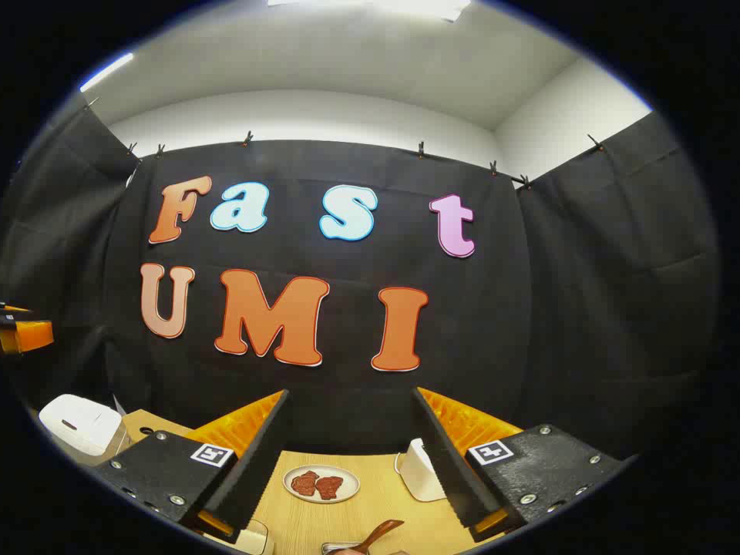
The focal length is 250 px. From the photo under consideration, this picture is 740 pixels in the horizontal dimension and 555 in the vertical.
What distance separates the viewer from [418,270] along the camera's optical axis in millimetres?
835

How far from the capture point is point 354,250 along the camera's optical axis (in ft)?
2.673

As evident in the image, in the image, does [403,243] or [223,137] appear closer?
[403,243]

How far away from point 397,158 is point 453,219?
383mm

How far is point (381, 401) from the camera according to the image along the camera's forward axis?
0.718 metres

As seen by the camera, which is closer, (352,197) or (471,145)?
(352,197)

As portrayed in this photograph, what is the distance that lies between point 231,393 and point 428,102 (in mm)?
2962

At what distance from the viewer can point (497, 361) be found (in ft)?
2.632

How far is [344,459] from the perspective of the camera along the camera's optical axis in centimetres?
59.0

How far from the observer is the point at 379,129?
1.667 m

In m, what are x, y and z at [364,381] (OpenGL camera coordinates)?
(-0.013, -0.374, -0.726)

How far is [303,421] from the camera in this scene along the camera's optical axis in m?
0.662

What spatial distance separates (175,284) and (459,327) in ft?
3.309

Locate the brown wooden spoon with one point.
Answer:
[379,532]

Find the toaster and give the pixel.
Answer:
[422, 470]

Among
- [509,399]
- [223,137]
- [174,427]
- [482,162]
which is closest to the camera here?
[174,427]

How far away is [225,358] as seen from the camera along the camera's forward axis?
667mm

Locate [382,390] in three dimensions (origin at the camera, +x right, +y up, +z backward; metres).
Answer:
(0.048, -0.414, -0.728)

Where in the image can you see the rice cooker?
(79, 424)

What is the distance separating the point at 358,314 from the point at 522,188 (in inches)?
42.48
